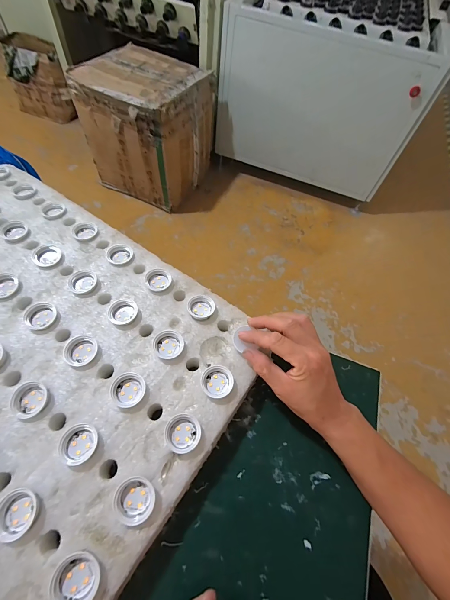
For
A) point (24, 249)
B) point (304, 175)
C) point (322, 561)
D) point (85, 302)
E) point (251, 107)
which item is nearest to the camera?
point (322, 561)

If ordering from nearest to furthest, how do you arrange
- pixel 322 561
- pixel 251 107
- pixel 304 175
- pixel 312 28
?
1. pixel 322 561
2. pixel 312 28
3. pixel 251 107
4. pixel 304 175

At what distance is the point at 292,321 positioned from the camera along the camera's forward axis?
0.298 metres

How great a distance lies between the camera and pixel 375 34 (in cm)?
128.8

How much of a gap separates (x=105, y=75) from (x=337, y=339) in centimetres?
158.0

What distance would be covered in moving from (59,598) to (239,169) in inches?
79.04

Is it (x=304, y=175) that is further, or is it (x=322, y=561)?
(x=304, y=175)

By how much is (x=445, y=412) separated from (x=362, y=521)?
118.0 centimetres

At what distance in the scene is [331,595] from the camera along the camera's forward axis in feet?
0.804

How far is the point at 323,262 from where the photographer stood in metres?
1.544

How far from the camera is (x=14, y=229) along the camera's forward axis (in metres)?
0.392

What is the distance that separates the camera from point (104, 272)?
36.3cm

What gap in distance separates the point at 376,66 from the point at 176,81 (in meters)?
0.929

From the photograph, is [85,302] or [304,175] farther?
[304,175]

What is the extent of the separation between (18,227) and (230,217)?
4.420 feet

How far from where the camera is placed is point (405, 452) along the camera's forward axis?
102.0 cm

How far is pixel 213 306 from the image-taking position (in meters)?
0.344

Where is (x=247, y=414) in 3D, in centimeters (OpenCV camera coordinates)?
(2.6, 13.4, 32.0)

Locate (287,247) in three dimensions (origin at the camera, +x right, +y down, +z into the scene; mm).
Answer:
(350, -294, 1541)

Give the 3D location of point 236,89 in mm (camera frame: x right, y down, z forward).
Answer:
(64, -1176, 1526)

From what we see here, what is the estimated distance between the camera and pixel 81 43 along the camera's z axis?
5.706ft

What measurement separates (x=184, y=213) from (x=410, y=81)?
1225mm

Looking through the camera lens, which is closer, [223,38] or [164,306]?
[164,306]
